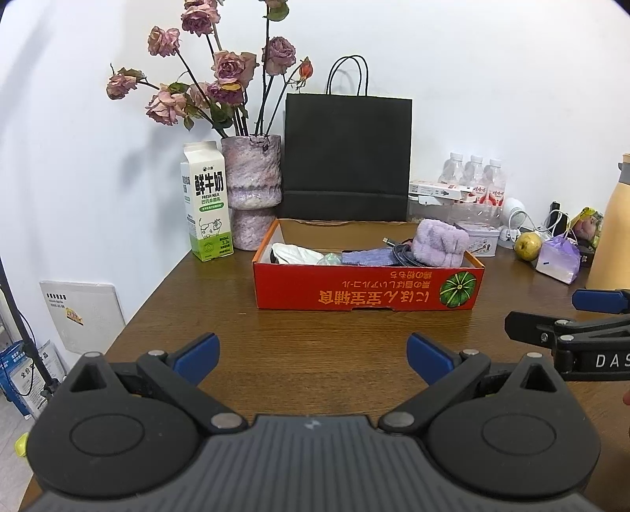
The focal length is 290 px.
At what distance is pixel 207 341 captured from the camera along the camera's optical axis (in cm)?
12.1

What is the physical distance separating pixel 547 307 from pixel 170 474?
55.8 cm

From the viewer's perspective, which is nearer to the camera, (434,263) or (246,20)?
(434,263)

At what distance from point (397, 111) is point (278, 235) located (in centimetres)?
33.4

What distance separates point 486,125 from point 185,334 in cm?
80.5

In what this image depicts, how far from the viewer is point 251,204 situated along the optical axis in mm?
557

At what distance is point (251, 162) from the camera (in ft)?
1.735

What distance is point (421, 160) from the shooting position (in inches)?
25.65

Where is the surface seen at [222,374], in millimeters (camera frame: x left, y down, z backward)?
(97, 118, -285)

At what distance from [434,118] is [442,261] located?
17.18 inches

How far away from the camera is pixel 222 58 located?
372 mm

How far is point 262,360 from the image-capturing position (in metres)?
0.309

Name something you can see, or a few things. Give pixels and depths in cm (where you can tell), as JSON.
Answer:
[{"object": "milk carton", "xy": [207, 201], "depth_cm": 52.2}, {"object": "wood-grain worktop", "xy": [315, 355], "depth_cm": 31.9}, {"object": "lilac plush band", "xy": [441, 242]}, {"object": "matt paper bag", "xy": [349, 158], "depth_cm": 54.4}, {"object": "printed cardboard box", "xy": [368, 290], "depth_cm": 38.3}]

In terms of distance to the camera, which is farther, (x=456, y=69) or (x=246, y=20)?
(x=456, y=69)

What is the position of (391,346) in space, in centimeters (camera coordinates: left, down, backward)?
(-9.3, 10.0, -33.1)

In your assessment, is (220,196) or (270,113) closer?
(220,196)

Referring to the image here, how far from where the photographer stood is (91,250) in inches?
28.24

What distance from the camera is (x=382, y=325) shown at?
0.372 metres
